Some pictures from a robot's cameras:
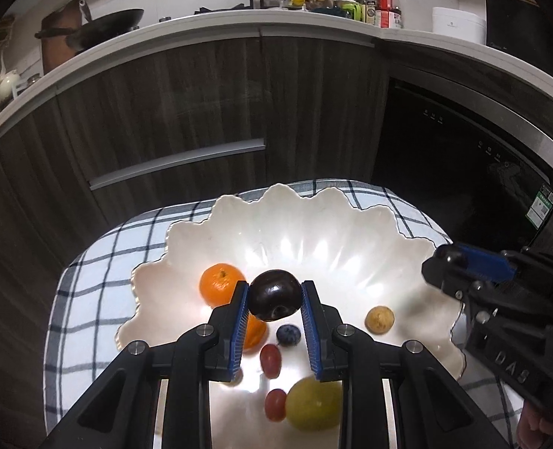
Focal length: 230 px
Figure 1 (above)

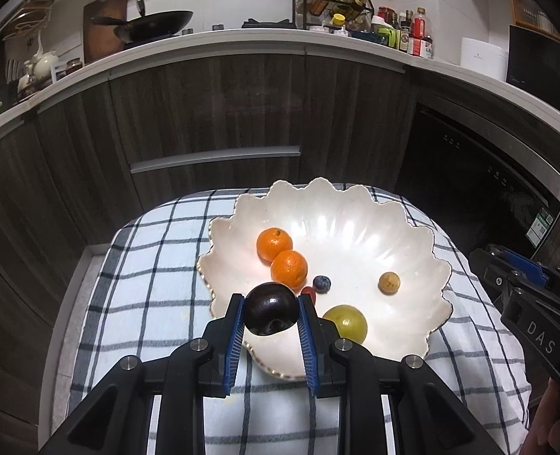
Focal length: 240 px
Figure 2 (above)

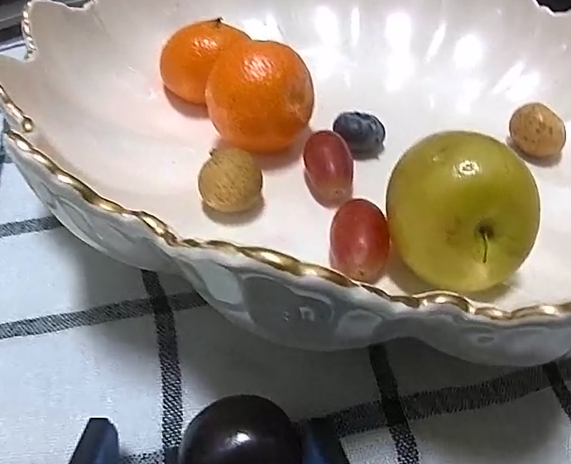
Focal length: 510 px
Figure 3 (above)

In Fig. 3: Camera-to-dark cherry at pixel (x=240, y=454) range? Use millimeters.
Looks like 102 mm.
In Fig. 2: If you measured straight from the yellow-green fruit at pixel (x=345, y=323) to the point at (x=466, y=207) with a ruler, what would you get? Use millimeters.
The distance is about 590 mm.
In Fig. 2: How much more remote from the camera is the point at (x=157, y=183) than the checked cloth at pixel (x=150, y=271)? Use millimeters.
451 mm more distance.
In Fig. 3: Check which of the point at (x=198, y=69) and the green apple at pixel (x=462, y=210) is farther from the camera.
Farther: the point at (x=198, y=69)
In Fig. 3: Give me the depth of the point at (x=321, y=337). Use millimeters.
97 mm from the camera.
